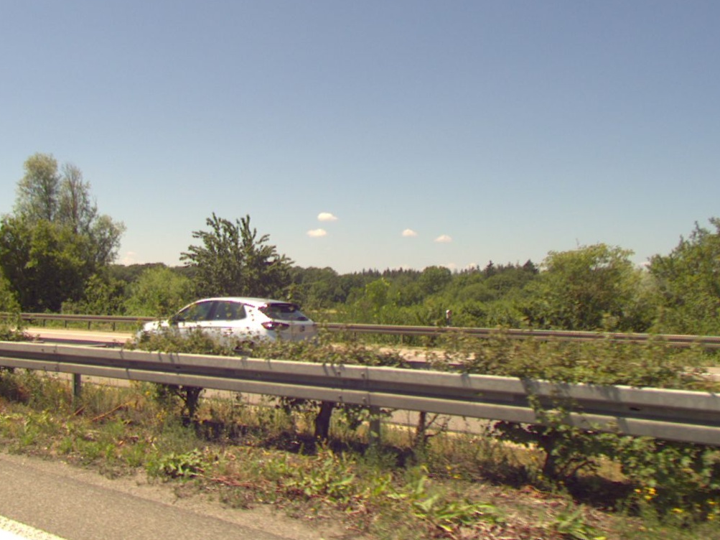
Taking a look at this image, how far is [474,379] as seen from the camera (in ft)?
17.0

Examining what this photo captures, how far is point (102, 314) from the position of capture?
137 feet

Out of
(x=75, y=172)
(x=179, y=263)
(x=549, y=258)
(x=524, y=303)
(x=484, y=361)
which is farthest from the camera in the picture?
(x=75, y=172)

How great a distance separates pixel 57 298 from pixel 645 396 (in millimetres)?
44890

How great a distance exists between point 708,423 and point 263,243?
131 ft

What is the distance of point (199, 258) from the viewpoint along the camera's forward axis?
42425 mm

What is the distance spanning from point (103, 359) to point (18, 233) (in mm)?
41767

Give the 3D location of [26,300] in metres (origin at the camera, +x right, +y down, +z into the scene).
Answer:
(-21.53, 1.93, 43.59)

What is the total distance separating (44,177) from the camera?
49.8 metres

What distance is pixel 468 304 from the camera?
29773 millimetres

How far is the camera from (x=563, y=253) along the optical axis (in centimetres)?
2897

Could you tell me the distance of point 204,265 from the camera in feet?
142

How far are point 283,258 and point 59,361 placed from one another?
38371 mm

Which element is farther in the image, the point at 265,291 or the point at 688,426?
the point at 265,291

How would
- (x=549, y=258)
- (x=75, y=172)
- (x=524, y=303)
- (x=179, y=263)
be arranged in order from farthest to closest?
(x=75, y=172) > (x=179, y=263) > (x=549, y=258) > (x=524, y=303)

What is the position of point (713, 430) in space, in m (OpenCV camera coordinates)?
(2.01, 0.91, 4.55)

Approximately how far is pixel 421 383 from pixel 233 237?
39.4 m

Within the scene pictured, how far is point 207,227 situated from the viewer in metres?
43.1

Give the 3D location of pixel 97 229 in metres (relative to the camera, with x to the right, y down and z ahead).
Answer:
(-19.62, -2.99, 51.21)

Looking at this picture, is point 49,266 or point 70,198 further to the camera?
point 70,198

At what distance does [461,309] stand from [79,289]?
1028 inches

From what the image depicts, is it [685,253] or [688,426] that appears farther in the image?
[685,253]

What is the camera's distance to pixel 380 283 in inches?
1305
